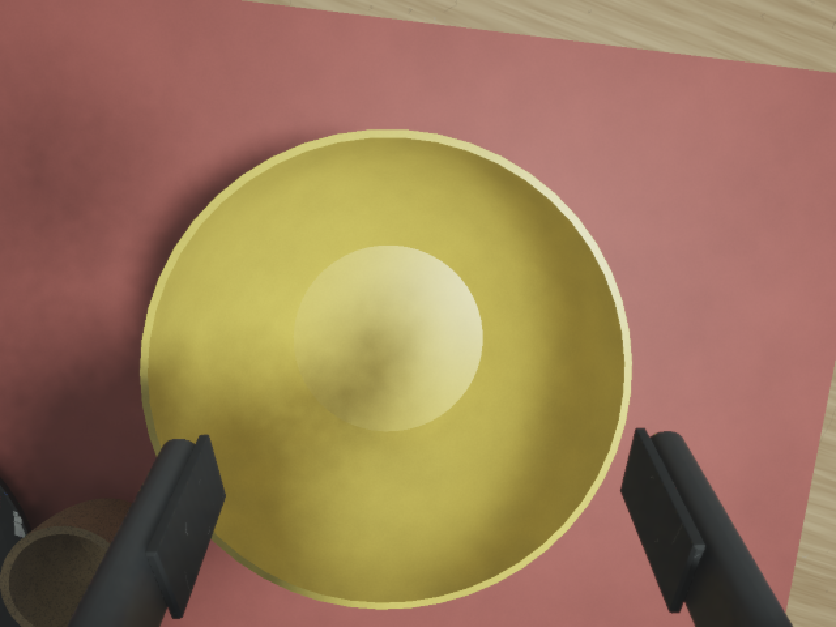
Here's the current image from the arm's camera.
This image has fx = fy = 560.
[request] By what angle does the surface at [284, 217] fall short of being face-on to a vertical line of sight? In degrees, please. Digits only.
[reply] 65
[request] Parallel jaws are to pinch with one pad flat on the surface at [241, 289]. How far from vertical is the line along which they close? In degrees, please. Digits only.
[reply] 60
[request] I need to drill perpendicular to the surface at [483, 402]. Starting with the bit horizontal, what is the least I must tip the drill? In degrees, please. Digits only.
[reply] 42
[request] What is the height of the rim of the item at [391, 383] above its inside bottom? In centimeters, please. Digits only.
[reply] 8.2
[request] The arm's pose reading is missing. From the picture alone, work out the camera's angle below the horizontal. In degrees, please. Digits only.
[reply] 82
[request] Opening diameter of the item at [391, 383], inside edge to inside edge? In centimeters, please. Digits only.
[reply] 16.5
